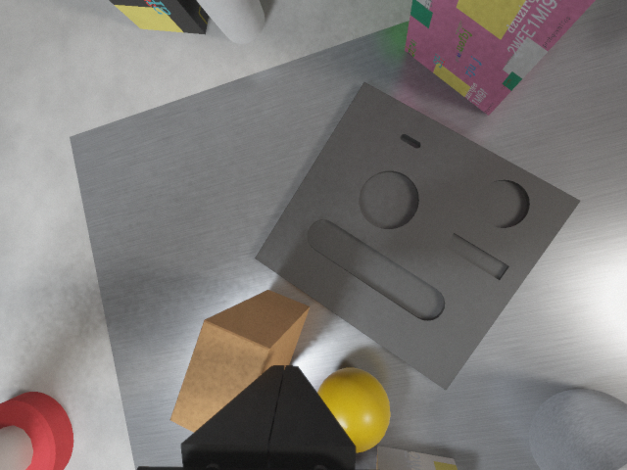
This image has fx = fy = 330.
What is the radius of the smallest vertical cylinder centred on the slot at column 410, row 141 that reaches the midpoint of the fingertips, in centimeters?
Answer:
16.3 centimetres
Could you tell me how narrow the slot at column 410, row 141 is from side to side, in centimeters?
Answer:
0.6 centimetres
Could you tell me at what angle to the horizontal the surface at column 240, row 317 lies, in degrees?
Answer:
90°
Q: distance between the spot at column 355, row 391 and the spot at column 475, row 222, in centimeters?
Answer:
15.4 centimetres
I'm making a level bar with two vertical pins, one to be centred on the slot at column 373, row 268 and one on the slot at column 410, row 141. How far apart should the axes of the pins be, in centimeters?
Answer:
10.6 centimetres
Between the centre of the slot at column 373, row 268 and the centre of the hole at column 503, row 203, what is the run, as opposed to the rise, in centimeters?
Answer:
10.9 centimetres
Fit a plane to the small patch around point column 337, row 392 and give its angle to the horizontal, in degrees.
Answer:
50°
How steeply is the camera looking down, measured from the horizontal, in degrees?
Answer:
80°
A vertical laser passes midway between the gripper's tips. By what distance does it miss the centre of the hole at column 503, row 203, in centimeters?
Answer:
17.0 centimetres
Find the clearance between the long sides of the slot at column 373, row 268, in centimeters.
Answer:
2.7 centimetres
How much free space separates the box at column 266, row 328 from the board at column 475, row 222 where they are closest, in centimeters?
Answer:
0.9 centimetres
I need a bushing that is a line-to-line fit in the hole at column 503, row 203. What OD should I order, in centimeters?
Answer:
3.7 centimetres
